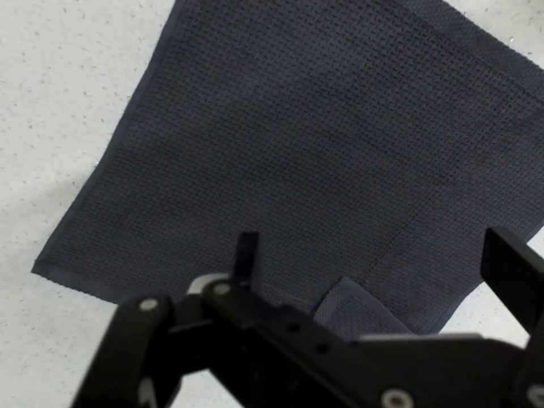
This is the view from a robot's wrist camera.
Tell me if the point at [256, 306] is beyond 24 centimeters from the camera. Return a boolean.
false
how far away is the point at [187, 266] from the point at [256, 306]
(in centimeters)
roughly 27.4 centimeters
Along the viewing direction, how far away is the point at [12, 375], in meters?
0.432 meters from the camera.
